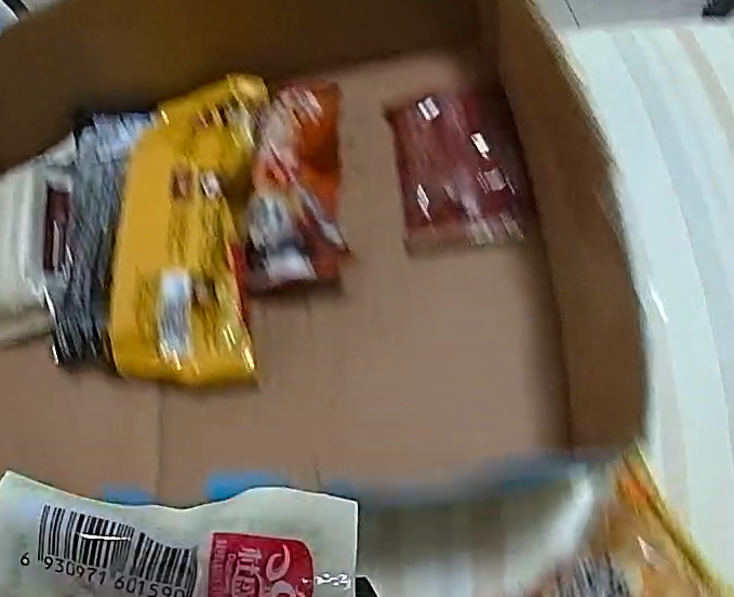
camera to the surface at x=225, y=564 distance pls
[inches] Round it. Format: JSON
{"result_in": 3}

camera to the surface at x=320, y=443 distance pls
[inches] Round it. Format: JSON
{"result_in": 12}

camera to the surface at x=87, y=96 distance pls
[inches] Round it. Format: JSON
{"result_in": 13}

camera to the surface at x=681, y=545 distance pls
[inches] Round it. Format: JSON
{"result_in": 10}

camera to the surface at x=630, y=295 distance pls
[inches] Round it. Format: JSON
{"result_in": 7}

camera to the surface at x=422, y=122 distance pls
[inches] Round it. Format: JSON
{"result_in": 13}

